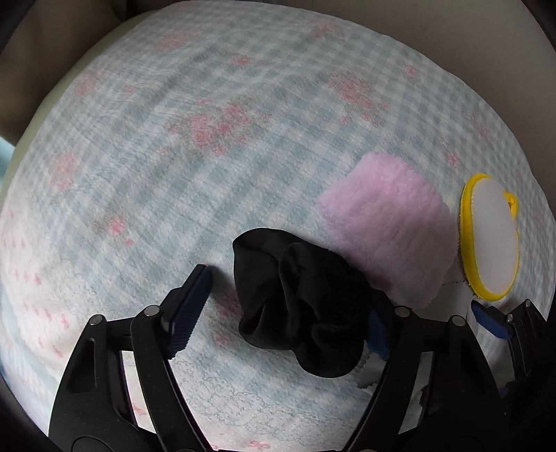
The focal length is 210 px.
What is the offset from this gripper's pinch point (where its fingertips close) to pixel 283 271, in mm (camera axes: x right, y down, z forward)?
(2, -11, -46)

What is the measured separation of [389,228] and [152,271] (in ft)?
0.409

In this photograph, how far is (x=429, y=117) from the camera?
0.447ft

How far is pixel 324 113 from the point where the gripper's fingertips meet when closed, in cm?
10.6

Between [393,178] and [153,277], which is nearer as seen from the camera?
[393,178]

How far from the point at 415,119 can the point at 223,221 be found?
16.2cm

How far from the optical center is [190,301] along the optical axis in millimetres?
82

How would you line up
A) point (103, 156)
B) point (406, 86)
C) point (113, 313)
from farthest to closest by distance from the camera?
point (406, 86)
point (103, 156)
point (113, 313)

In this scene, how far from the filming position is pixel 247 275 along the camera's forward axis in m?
0.095

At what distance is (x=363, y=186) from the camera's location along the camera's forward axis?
8.7cm

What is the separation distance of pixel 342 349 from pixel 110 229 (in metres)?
0.147

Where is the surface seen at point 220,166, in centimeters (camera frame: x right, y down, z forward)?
(-3.4, -2.7, 12.0)

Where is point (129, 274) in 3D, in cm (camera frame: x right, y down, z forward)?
(-9.2, 3.8, 10.4)

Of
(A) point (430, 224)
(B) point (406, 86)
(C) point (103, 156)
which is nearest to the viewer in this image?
(A) point (430, 224)

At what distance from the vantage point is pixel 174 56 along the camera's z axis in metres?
0.143

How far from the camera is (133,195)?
11.4cm

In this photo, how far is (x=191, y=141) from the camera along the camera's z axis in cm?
12.3

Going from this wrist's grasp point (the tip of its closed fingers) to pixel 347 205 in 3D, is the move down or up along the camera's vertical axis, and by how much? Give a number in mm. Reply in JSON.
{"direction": "up", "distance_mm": 38}

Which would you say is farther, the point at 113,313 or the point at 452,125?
the point at 452,125

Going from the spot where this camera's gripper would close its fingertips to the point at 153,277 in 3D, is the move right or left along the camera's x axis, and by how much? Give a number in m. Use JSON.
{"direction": "left", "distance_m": 0.073}

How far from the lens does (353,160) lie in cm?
12.3

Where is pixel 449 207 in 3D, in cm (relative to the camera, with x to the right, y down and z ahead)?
(12.3, -0.4, 11.9)

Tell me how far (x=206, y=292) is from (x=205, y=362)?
4.7cm

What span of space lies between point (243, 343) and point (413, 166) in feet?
0.508

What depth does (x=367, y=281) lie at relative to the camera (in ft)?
0.286

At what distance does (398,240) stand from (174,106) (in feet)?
0.531

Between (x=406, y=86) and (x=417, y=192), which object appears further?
(x=406, y=86)
